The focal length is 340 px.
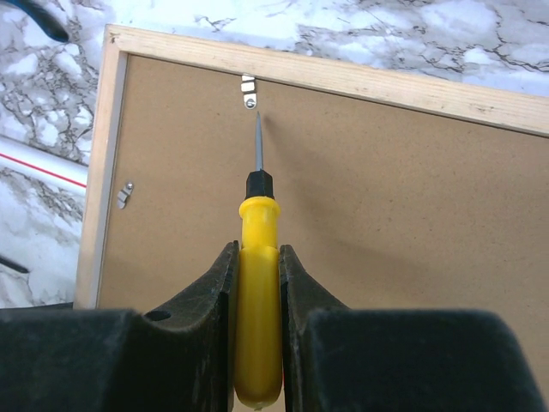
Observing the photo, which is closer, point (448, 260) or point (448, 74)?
point (448, 260)

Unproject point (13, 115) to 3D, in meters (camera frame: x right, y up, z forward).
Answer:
(-0.259, 0.091, 0.326)

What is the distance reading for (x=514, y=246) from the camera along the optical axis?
0.171 meters

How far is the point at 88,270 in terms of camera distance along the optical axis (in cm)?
25.5

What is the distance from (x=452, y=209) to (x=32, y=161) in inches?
12.88

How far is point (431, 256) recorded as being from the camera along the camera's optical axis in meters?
0.185

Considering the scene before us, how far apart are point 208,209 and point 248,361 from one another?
0.135 metres

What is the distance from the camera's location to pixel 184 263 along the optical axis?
23.5cm

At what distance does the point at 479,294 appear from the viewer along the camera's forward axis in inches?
7.08

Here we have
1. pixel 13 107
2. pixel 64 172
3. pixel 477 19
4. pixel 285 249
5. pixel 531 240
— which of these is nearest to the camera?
pixel 285 249

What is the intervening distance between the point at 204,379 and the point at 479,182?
0.169 metres

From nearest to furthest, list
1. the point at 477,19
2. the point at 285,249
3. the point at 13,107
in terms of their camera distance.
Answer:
the point at 285,249 < the point at 477,19 < the point at 13,107

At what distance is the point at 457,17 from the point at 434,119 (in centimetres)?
8.5

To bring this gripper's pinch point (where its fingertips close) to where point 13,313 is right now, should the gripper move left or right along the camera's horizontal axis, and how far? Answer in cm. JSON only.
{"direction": "left", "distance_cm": 2.2}

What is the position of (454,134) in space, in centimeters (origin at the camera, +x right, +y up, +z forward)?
(9.3, 3.9, 17.4)

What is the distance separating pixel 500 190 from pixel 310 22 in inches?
6.53

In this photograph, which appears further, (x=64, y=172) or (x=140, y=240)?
(x=64, y=172)

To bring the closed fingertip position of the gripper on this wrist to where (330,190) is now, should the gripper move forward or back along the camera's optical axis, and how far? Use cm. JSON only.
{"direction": "forward", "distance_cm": 4.9}

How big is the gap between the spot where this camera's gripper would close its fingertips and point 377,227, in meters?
0.077

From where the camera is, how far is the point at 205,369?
5.9 centimetres

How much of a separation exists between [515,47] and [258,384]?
234mm

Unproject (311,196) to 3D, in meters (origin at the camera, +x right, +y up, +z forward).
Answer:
(0.021, 0.007, 0.202)

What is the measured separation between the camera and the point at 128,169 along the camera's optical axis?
0.236 metres

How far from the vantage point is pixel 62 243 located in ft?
1.037

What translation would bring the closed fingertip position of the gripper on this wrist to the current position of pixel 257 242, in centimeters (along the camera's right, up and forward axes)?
(-0.2, 0.6, -1.7)

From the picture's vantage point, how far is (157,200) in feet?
0.767

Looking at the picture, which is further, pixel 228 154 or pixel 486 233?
pixel 228 154
